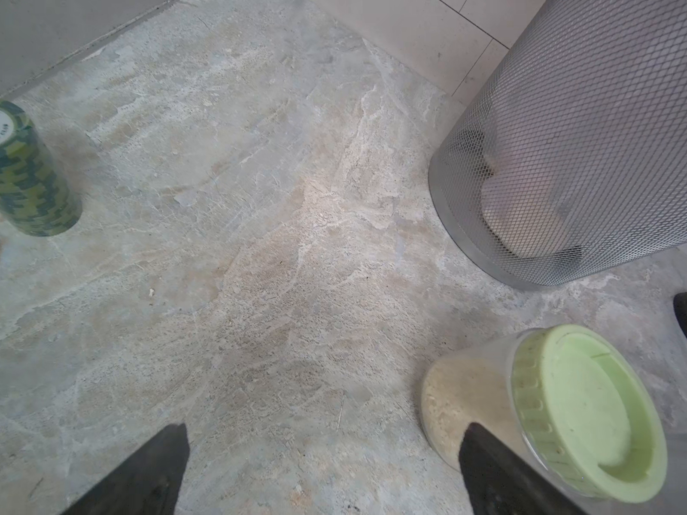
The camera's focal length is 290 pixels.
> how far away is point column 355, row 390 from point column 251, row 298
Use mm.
~101 millimetres
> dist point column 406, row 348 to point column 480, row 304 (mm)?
~103 millimetres
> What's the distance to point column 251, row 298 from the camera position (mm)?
~212 millimetres
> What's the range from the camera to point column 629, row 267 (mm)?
~434 millimetres
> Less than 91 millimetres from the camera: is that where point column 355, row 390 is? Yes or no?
No
